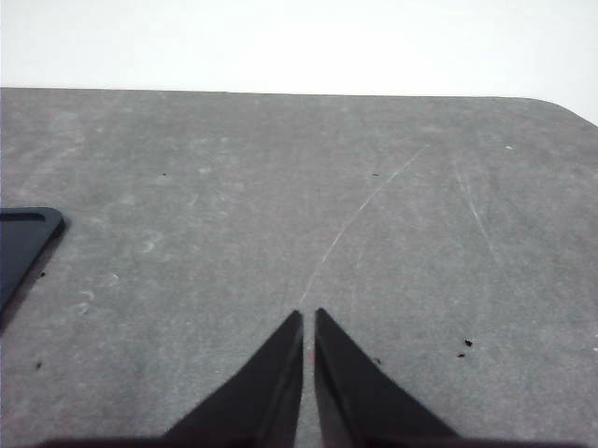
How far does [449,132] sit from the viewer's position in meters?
0.602

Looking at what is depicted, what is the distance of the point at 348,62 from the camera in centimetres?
68.8

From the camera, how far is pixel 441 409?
0.773 ft

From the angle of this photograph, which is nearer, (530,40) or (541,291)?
(541,291)

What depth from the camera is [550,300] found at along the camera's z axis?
0.317 metres

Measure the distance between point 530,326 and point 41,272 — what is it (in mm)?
349

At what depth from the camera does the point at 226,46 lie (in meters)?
0.661

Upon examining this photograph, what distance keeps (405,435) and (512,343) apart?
0.249m

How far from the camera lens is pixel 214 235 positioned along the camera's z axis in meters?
0.360

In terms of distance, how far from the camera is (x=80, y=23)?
0.626m

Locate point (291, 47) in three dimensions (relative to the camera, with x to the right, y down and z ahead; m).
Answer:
(-0.025, -0.279, 0.670)

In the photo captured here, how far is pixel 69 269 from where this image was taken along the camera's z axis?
0.313 meters

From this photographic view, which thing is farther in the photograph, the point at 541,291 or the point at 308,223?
the point at 308,223

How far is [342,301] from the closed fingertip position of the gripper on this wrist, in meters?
0.182

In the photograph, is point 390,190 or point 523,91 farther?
point 523,91

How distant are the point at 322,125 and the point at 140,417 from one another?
45.6cm

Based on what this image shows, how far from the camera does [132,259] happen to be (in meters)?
0.326

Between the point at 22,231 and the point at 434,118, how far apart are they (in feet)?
1.801

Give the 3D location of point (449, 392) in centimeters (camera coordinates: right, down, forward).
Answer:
(8.3, 9.8, 24.5)

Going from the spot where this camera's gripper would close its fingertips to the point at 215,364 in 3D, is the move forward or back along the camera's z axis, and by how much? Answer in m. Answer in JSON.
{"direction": "forward", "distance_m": 0.128}

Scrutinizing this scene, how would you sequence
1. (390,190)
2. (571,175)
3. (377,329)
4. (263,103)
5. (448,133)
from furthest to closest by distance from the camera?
(263,103) → (448,133) → (571,175) → (390,190) → (377,329)

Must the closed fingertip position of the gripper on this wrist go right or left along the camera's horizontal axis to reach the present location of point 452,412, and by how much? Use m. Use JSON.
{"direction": "right", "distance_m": 0.080}

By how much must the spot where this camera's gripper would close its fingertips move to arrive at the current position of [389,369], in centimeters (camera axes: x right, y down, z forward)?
(4.9, 5.9, 13.2)

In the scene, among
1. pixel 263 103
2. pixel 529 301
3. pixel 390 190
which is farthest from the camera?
pixel 263 103

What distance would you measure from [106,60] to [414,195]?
1.720 ft

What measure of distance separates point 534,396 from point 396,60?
1.894 ft

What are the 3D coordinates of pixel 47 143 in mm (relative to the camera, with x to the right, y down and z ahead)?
(-300, -92, 490)
